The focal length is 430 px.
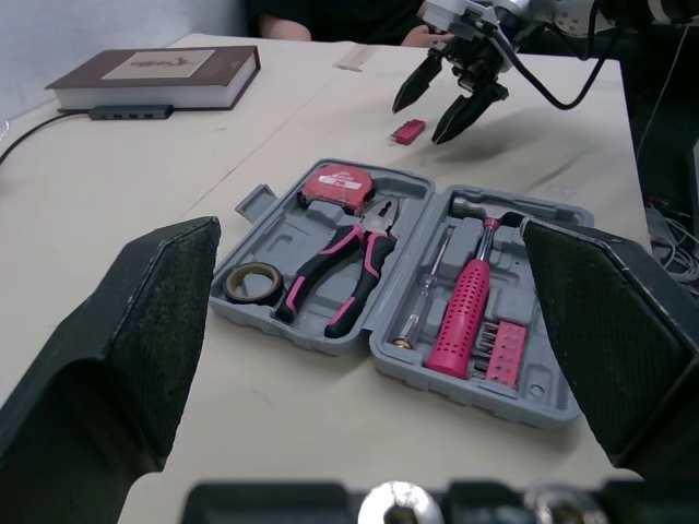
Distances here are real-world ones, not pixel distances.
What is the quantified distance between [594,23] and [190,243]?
0.436 m

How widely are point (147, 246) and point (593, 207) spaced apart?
0.405 metres

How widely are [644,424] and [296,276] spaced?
10.20 inches

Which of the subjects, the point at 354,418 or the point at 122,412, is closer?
the point at 122,412

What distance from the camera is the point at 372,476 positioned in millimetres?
217

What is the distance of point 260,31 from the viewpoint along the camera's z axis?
0.985m

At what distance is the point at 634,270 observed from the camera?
6.6 centimetres

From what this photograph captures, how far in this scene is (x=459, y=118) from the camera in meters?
0.440

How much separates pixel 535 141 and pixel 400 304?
30.9 centimetres

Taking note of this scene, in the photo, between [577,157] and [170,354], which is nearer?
[170,354]

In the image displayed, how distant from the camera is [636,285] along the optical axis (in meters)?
0.064

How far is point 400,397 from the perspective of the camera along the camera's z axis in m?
0.251

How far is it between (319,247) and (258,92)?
1.337ft

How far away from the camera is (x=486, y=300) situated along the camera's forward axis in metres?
0.291

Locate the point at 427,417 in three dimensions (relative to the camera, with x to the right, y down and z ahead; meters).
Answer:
(0.044, 0.088, 0.240)

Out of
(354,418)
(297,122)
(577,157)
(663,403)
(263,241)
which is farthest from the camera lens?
(297,122)

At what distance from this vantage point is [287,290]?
11.76 inches

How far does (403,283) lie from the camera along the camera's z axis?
0.297 meters

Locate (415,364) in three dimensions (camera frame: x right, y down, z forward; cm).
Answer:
(3.7, 5.8, 24.3)

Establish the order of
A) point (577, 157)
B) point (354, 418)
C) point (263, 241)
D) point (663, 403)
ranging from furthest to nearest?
point (577, 157) → point (263, 241) → point (354, 418) → point (663, 403)

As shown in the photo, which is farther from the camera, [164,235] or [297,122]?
[297,122]

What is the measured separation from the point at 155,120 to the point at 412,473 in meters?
0.579

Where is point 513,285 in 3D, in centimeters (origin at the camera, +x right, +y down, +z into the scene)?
(11.7, 1.8, 30.6)
